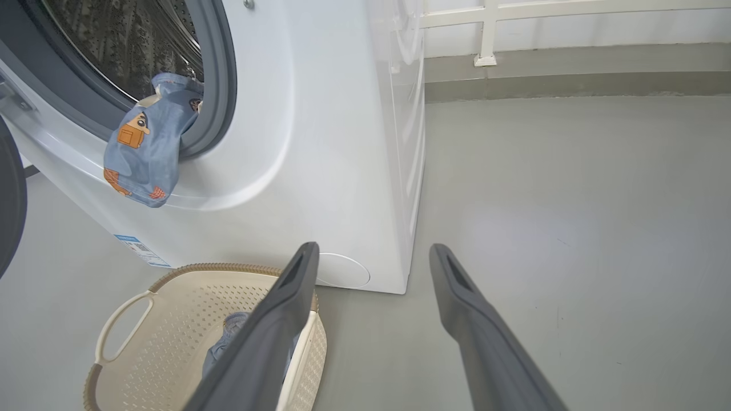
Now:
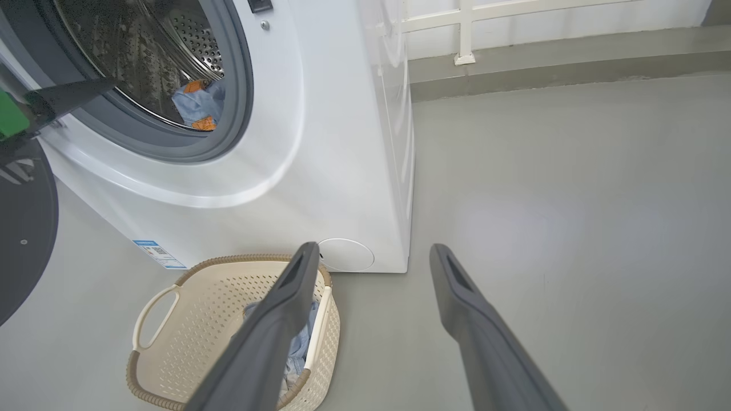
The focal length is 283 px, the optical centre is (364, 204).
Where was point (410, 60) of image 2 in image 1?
[426, 58]
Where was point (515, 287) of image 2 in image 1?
[527, 321]
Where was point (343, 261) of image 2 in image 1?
[335, 277]
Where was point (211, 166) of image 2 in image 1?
[195, 163]
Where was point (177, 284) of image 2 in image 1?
[151, 290]
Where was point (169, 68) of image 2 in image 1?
[165, 50]
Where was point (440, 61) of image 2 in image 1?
[458, 61]
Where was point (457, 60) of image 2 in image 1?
[477, 61]
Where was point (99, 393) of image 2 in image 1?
[69, 395]
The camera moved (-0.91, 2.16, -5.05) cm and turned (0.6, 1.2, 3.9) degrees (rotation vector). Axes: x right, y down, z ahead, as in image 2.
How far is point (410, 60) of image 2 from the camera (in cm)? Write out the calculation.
Same point in image 1: (426, 58)
Lens distortion: small
Without the rotation = (426, 58) rotated by (-0.6, -1.2, -3.9) degrees = (410, 59)
Disparity in y = 59 - 60 = -1 px, too small to triangulate
Depth ~ 106.0 cm
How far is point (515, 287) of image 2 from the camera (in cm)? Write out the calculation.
Same point in image 1: (527, 321)
Lens distortion: small
Without the rotation = (527, 321) rotated by (-0.6, -1.2, -3.9) degrees = (527, 312)
Disparity in y = 312 - 287 = 25 px
Pixels from centre = 312 - 204 = 108 px
Depth = (focal length * move down - pixels from centre * move ahead) / disparity = (283 * 2.16 - 108 * (-5.05)) / 25 = (611.28 - (-545.4)) / 25 = 1156.68 / 25 = 46.3 cm
